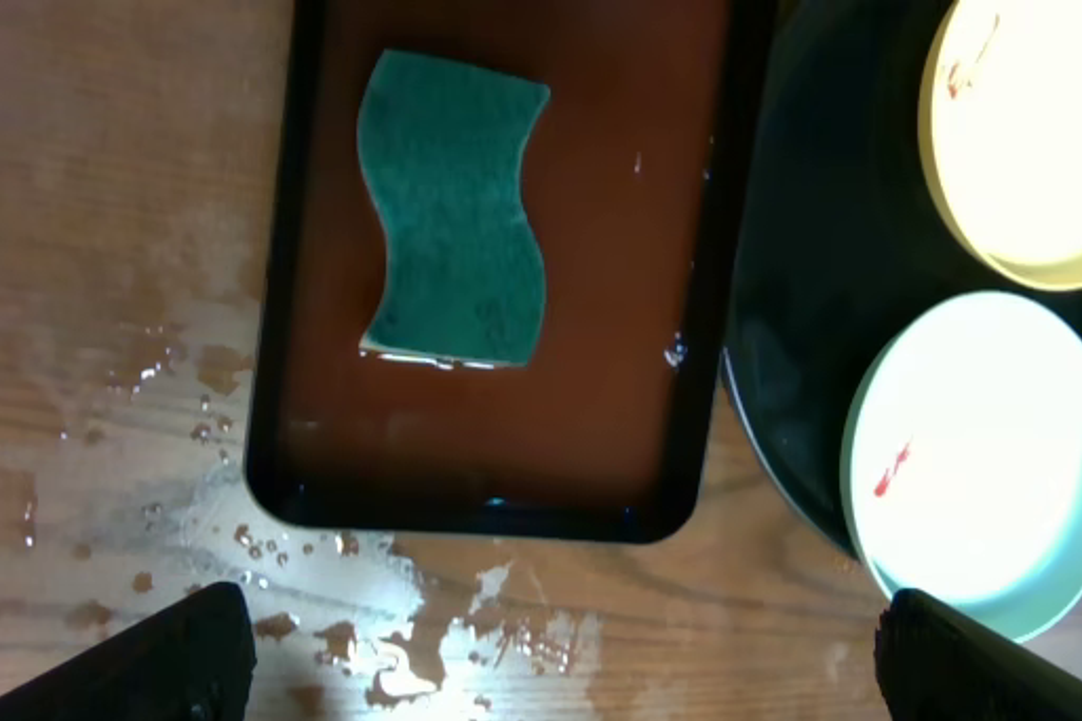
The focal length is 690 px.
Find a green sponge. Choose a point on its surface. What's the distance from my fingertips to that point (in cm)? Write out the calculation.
Where the fingertips would meet: at (560, 623), depth: about 9.5 cm
Green sponge: at (450, 114), depth: about 27.1 cm
Ahead = object depth - fingertip depth = 27.1 - 9.5 = 17.6 cm
Right of the fingertips: about -4.5 cm
Down from the fingertips: about -13.9 cm
Distance = sqrt(ahead^2 + right^2 + down^2) = sqrt(17.6^2 + (-4.5)^2 + (-13.9)^2) = 22.9 cm
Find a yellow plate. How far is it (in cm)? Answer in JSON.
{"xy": [1064, 81], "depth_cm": 37.2}
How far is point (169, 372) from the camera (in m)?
0.28
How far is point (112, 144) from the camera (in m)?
0.26
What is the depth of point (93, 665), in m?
0.07
